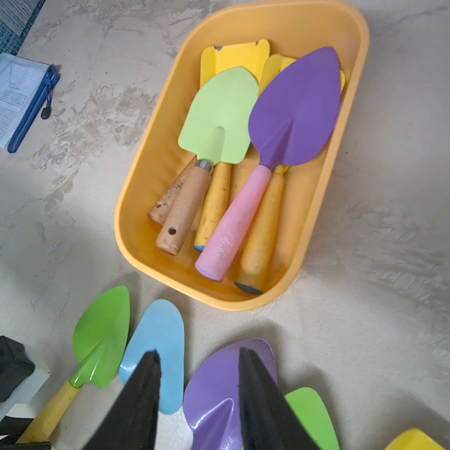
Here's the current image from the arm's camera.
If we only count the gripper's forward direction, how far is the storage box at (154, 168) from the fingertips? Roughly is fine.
Around 7 inches forward.
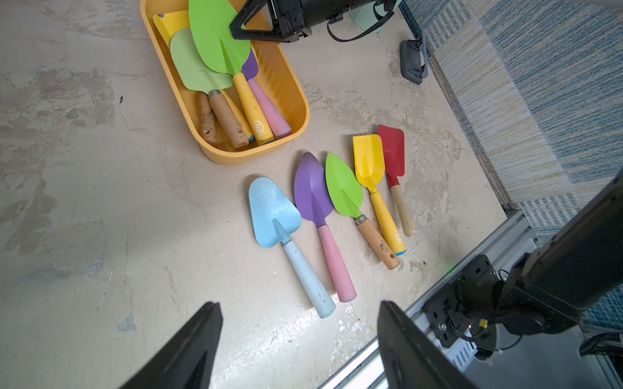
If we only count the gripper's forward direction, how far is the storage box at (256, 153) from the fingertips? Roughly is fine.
Around 8 inches forward.
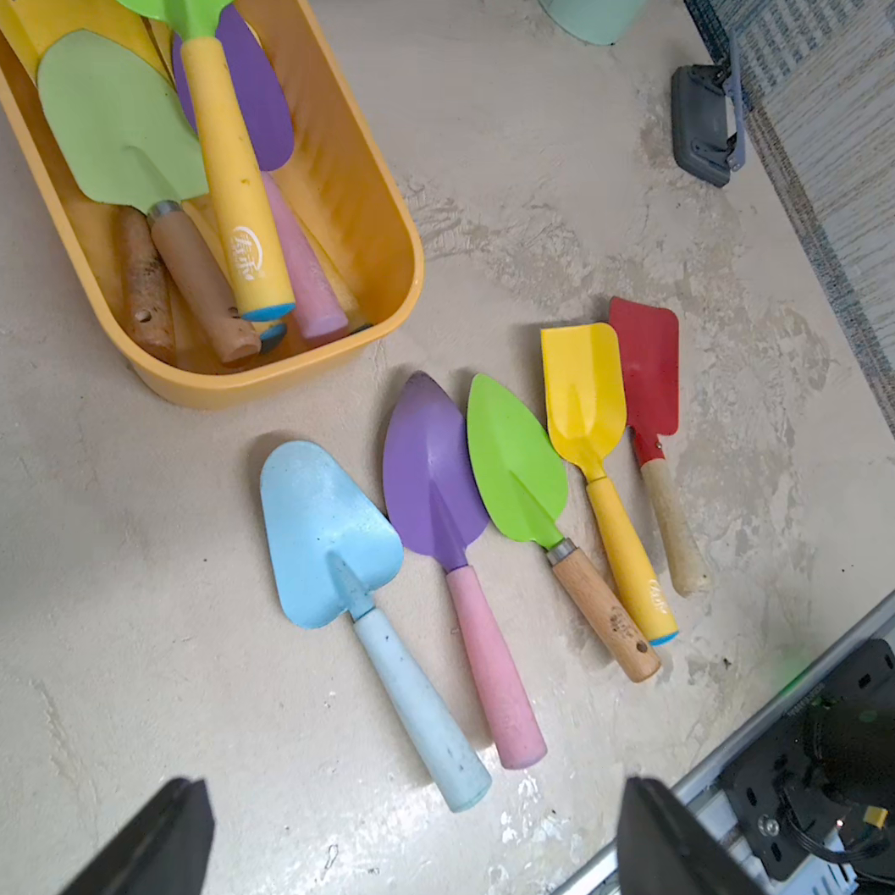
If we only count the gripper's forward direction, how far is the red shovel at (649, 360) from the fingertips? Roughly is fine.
Around 14 inches forward.
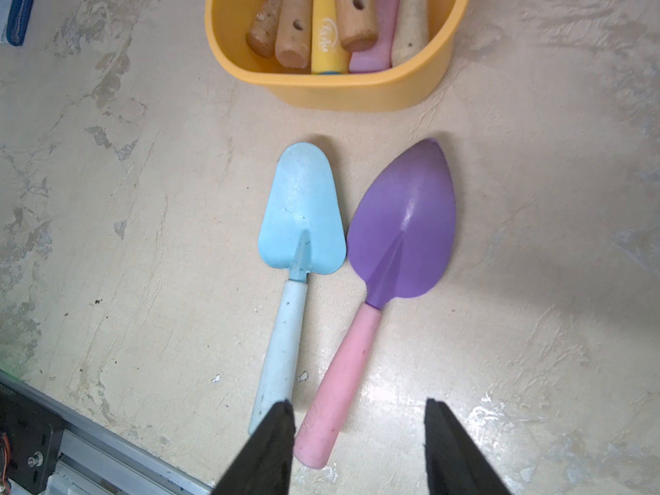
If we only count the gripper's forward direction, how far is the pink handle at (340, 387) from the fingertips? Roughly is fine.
Around 3 inches forward.
